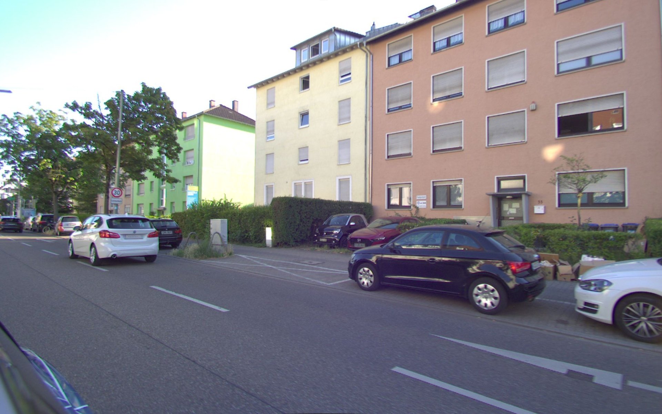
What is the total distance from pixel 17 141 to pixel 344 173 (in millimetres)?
26830

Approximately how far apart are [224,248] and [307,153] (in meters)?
13.4

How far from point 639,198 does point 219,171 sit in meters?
33.5

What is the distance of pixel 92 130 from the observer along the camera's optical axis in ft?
64.2

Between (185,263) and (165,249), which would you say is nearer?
(165,249)

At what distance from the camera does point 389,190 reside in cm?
2088

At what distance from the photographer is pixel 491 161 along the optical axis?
55.2 feet

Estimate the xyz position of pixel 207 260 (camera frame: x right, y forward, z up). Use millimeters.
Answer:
(-4162, 12035, -1865)

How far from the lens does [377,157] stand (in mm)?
21333

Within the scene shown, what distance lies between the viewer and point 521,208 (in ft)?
52.9

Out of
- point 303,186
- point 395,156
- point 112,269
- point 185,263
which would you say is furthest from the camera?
point 303,186

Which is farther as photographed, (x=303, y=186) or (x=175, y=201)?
(x=175, y=201)

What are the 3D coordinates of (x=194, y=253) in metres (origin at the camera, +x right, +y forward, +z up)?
(-5.05, 13.19, -1.76)

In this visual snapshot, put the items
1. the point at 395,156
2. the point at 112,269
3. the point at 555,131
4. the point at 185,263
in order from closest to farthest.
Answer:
the point at 112,269 → the point at 185,263 → the point at 555,131 → the point at 395,156

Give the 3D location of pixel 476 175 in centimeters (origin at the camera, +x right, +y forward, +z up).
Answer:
(757, 1729, 146)

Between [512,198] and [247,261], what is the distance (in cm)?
1269

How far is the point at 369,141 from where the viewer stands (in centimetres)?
2168

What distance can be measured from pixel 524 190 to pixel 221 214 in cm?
1507

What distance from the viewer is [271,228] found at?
15.9 m

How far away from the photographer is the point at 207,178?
35822 mm

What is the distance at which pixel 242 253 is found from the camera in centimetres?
1406

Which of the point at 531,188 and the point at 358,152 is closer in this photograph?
the point at 531,188

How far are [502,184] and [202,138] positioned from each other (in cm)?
2898
